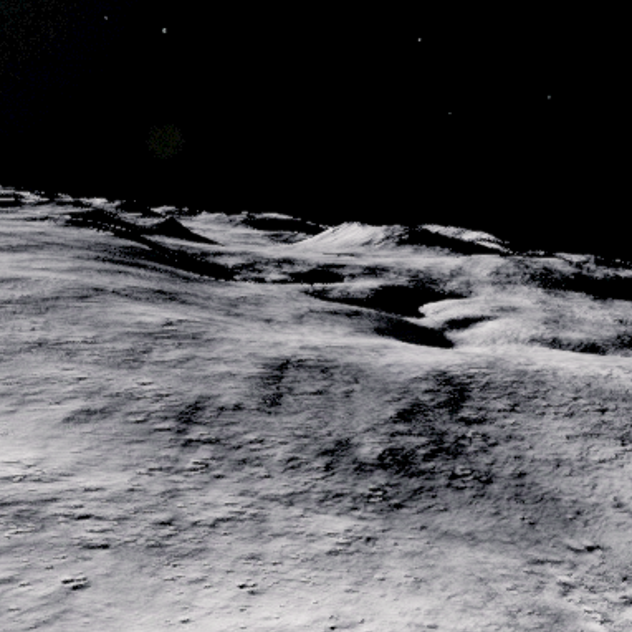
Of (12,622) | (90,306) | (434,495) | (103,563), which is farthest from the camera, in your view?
(90,306)

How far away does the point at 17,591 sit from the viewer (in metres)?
19.0

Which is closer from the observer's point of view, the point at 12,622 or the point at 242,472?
the point at 12,622

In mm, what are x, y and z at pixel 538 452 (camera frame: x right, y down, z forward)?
(17808, 10717, 47327)

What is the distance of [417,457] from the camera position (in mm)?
42369

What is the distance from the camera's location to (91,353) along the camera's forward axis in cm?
5324

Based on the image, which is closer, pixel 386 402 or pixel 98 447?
pixel 98 447

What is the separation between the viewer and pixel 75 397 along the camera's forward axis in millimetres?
41512

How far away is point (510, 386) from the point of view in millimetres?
63373

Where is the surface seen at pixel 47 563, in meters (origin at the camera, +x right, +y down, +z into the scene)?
(-10.29, 9.26, 20.89)

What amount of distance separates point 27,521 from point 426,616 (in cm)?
1708

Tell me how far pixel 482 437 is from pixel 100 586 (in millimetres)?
35479

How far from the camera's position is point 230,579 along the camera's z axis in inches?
901

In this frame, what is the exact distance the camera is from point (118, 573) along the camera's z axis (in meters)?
21.3

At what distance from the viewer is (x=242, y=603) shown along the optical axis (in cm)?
2143

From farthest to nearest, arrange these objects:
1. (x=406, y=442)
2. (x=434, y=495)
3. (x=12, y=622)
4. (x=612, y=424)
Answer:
(x=612, y=424), (x=406, y=442), (x=434, y=495), (x=12, y=622)

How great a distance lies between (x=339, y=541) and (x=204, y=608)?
33.1 ft

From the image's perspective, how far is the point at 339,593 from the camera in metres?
24.1

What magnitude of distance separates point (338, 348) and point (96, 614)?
5538 centimetres

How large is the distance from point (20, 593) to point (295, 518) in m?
14.6

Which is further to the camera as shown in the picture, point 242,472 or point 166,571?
point 242,472

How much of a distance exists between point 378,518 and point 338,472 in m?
5.20

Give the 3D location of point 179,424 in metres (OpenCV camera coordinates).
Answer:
(-10.18, 7.78, 39.72)
